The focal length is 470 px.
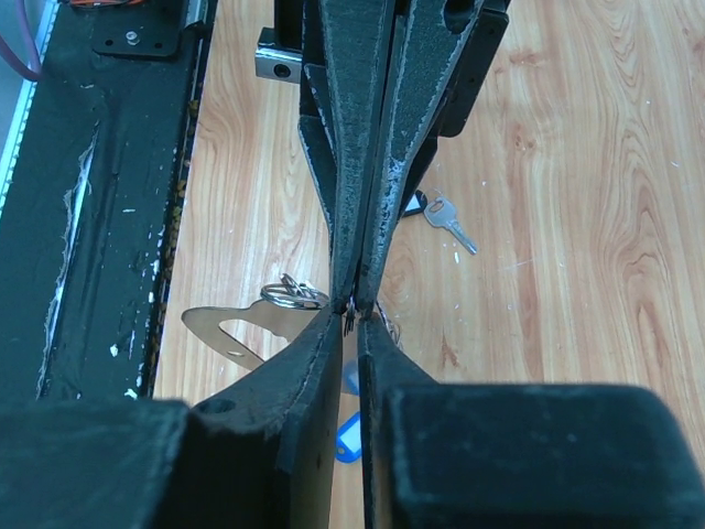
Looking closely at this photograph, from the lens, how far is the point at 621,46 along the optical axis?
17.24 inches

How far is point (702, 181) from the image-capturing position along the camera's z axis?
395 mm

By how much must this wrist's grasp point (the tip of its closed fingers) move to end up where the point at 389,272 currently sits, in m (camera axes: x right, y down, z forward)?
(0.029, -0.011, 0.207)

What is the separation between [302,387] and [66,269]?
0.32 metres

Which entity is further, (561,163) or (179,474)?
(561,163)

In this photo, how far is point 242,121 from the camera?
1.287 ft

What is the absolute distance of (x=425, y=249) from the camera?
0.36 meters

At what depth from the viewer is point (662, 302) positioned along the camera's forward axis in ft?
1.18

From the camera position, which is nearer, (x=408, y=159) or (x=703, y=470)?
(x=408, y=159)

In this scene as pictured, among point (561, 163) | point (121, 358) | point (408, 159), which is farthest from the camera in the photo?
point (561, 163)

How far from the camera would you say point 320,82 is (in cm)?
14.6

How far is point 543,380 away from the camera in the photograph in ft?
1.15

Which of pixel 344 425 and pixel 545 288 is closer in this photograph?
pixel 344 425

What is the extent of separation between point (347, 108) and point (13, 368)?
1.057ft

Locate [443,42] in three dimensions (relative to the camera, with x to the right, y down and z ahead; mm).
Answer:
(22, -54, 113)

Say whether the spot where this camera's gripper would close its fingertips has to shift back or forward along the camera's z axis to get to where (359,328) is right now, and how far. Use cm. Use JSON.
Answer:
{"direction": "back", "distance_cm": 2.0}

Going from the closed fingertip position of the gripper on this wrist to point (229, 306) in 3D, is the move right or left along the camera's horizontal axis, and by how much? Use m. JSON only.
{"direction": "left", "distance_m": 0.086}

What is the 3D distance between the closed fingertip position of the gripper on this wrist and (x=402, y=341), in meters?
0.20

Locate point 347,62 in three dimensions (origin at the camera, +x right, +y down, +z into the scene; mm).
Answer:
(-1, -49, 114)

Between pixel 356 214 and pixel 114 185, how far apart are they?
0.31m

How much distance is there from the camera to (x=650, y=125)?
0.41 metres

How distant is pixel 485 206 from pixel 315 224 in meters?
0.14

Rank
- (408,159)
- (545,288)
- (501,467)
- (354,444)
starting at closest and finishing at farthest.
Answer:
(501,467)
(408,159)
(354,444)
(545,288)

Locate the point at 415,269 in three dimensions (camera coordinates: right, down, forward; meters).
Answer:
(0.048, 0.004, 0.359)

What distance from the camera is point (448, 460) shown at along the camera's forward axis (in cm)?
3.1

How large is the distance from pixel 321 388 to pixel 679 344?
0.36m

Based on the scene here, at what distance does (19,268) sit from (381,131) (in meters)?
0.33
